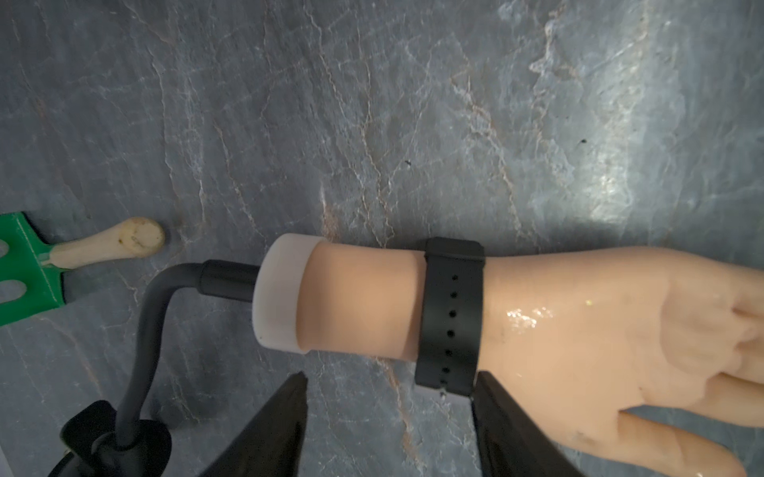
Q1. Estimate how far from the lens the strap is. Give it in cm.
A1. 10 cm

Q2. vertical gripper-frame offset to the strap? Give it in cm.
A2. 2 cm up

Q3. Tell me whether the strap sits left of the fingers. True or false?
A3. False

